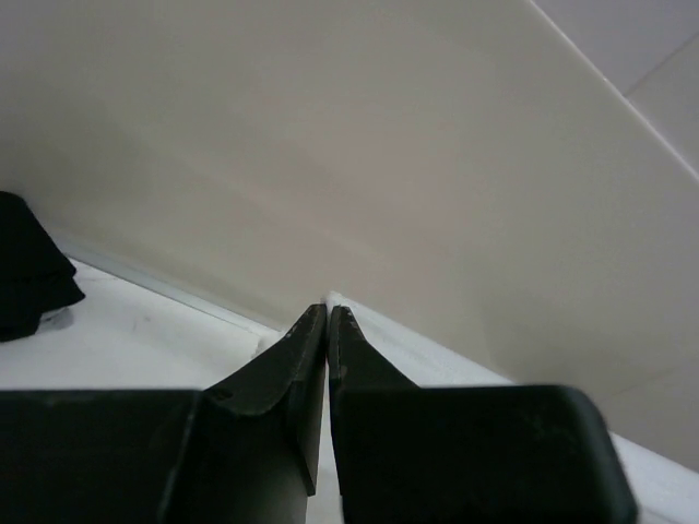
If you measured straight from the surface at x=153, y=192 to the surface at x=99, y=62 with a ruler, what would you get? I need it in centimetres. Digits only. 15.5
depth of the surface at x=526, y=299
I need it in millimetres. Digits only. 656
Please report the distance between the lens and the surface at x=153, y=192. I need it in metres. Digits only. 0.529
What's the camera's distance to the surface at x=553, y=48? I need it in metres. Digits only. 0.413
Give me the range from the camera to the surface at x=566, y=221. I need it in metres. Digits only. 0.549
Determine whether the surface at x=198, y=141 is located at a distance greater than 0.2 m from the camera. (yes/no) yes
